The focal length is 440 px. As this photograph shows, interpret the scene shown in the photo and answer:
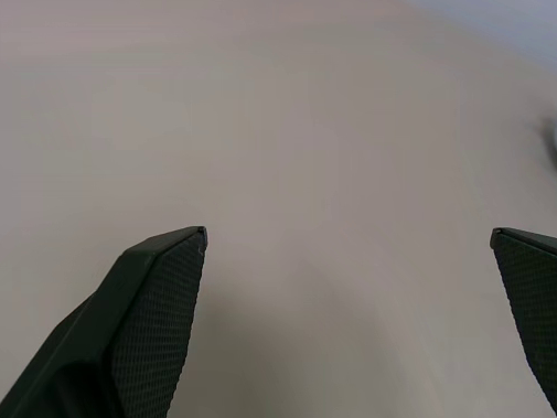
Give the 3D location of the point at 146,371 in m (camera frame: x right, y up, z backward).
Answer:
(-0.021, -0.026, -0.070)

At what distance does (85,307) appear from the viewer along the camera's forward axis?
0.066 m

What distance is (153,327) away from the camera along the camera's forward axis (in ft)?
0.238

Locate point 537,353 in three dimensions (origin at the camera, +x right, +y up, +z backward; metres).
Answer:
(0.050, -0.028, -0.081)

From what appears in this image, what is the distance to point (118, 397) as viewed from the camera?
62mm

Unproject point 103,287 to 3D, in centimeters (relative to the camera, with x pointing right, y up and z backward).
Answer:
(-2.8, -1.2, -7.0)

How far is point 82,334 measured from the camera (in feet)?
0.204

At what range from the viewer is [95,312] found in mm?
65

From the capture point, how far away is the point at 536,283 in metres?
0.082

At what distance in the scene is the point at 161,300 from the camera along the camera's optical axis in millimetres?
76

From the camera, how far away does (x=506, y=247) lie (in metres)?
0.094

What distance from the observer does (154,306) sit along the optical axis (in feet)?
0.240
